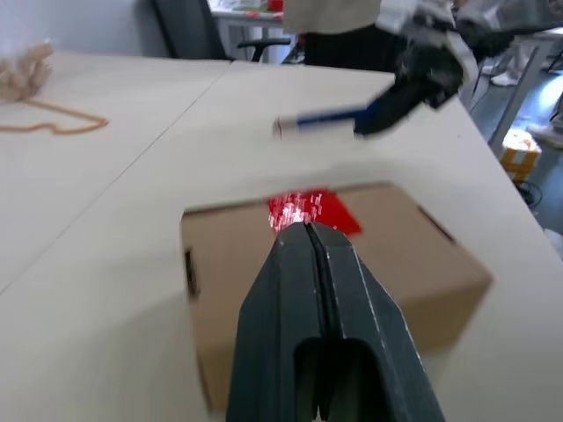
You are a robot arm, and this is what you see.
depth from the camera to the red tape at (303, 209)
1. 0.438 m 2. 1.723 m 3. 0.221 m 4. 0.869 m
3.
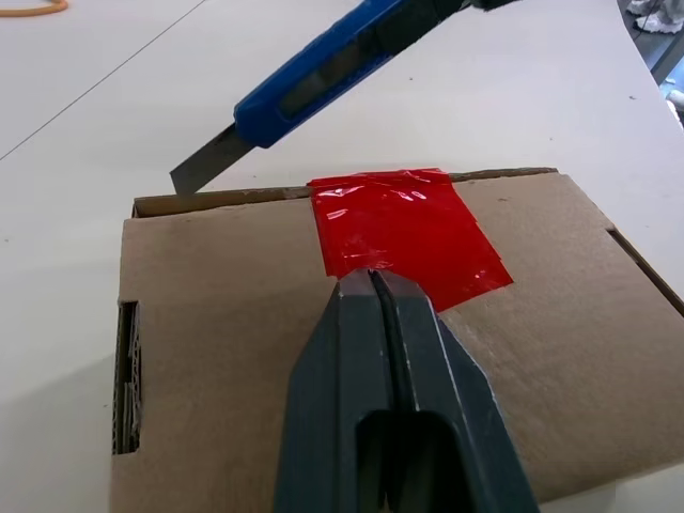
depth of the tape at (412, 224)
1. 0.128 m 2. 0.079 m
1.
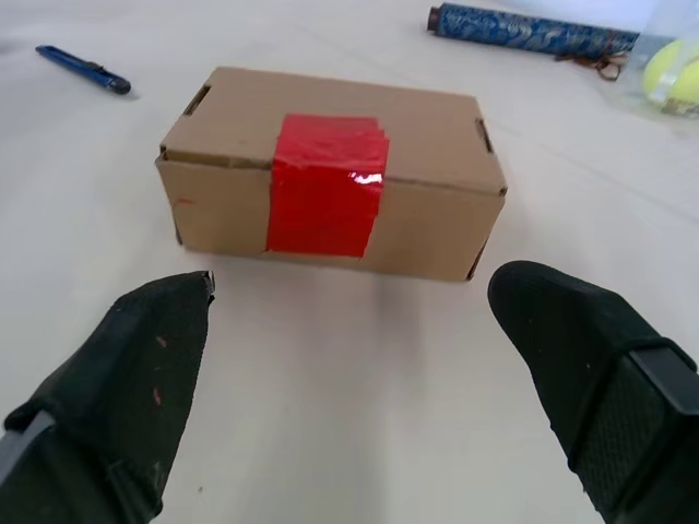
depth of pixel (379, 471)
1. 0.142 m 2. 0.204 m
1.
